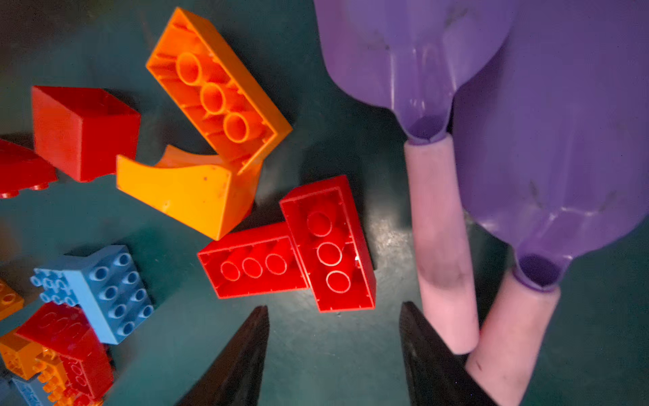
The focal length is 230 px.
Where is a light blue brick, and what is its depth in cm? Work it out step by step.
Location: (104, 282)
Endpoints: (91, 255), (133, 330)
Size in the image = √((133 - 91)² + (330 - 255)²) = 86 px
True size ≈ 6.5 cm
Depth = focal length · true size / size in the image = 230 · 6.5 / 86 = 17.4 cm
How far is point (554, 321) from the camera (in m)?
0.12
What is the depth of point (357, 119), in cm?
11.3
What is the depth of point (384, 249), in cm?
13.1
